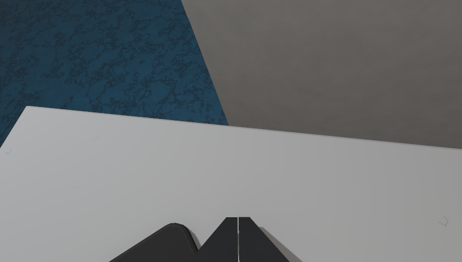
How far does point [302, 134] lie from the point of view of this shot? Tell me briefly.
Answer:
Point [302, 134] sits about 0.167m away.
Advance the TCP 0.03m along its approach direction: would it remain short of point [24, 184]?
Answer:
yes
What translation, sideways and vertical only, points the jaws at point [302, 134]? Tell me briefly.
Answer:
The offset is 0.044m to the right and 0.051m up.
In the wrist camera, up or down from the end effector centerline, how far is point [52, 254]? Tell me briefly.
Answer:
Should be 0.026m down.
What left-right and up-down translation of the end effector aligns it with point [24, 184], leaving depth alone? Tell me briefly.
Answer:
Move 0.164m to the left and 0.011m up.
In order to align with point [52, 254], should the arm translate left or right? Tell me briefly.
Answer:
Easy: left.
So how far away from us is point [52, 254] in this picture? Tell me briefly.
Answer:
Looks like 0.158m.
